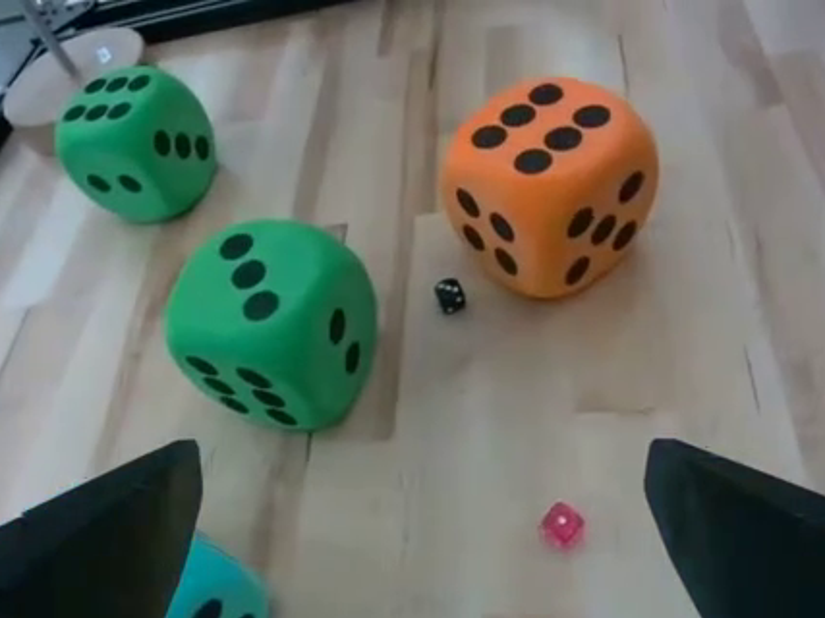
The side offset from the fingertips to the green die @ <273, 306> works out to 5 centimeters left.
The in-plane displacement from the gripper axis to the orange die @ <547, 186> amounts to 7 centimeters right and 3 centimeters up.
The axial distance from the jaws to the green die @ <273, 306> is 17 centimeters.
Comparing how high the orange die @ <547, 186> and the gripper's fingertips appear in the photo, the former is higher.
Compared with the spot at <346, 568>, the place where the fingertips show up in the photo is higher.
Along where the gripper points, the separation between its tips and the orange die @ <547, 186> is 19 centimeters.
